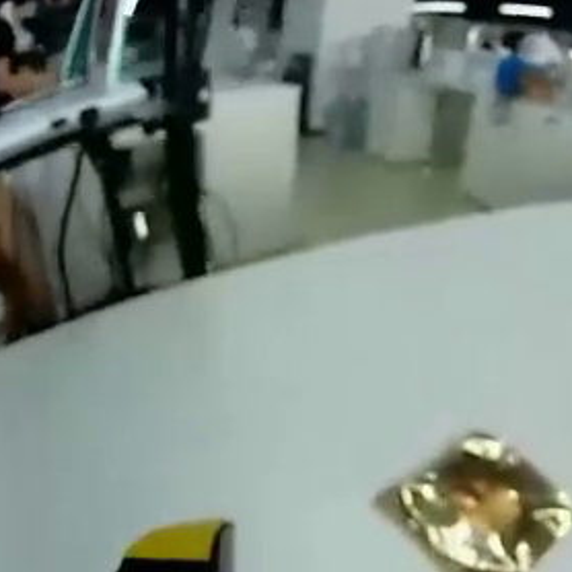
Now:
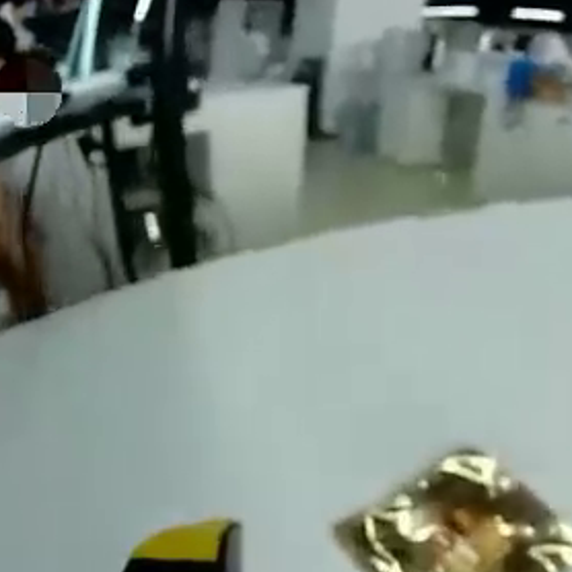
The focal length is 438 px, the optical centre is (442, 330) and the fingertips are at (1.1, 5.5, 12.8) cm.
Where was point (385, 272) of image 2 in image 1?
[395, 277]
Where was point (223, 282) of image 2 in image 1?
[242, 290]
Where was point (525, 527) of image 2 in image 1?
[529, 495]
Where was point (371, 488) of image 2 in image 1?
[404, 465]
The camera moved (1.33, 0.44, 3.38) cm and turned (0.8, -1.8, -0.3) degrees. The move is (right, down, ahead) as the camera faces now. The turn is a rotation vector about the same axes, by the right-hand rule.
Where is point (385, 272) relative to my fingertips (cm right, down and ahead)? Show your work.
Match in image 1: (395, 277)
Lens distortion: small
With the camera's turn undone = (395, 277) rotated by (-0.8, 1.8, 0.3) degrees = (409, 283)
Parallax in x = 409 - 385 = 24 px
Pixels from centre = 409 - 442 = -33 px
Depth = (focal length * move right - pixels from centre * move ahead) / parallax = (438 * 1.33 - (-33) * 3.38) / 24 = (582.54 - (-111.54)) / 24 = 694.08 / 24 = 28.9 cm
Right of the camera = (x - centre x) * depth / focal length = (385 - 442) * 28.9 / 438 = -3.8 cm
Down from the camera = (y - centre y) * depth / focal length = (272 - 330) * 28.9 / 438 = -3.8 cm
From the fingertips = (right, down, depth) - fingertips = (-3.8, -3.8, 28.9) - (1.1, 5.5, 12.8) = (-4.9, -9.3, 16.1) cm
If I closed now, would that point be between the fingertips? no
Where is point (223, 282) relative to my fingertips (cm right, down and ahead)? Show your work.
Match in image 1: (242, 290)
Lens distortion: too large to triangulate
Estimated depth ~ 24.8 cm
Right of the camera ~ -13.8 cm
Down from the camera ~ -3.0 cm
From the fingertips = (right, down, depth) - fingertips = (-13.8, -3.0, 24.8) - (1.1, 5.5, 12.8) = (-14.9, -8.5, 12.0) cm
If I closed now, would that point be between the fingertips? no
